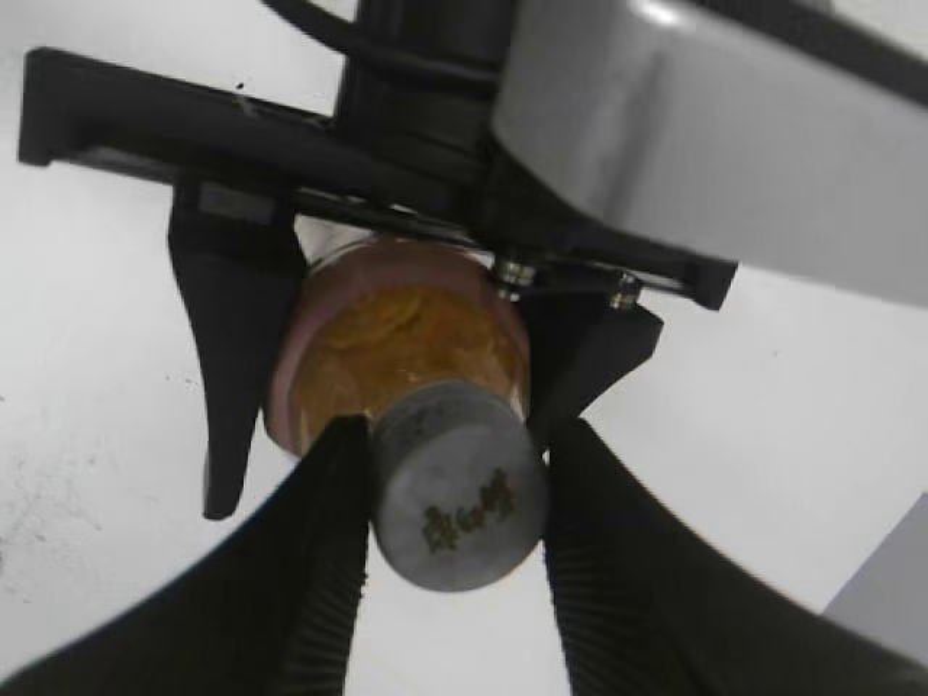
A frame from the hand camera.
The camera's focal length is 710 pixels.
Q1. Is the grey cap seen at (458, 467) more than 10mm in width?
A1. Yep.

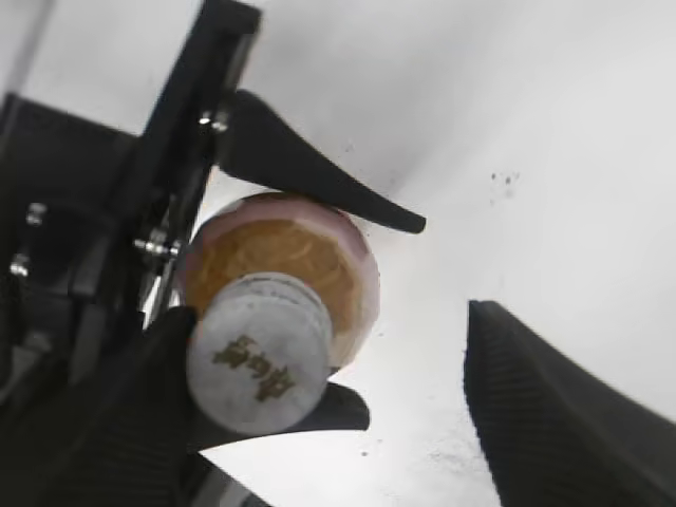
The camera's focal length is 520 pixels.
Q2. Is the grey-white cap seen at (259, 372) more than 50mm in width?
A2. Nope.

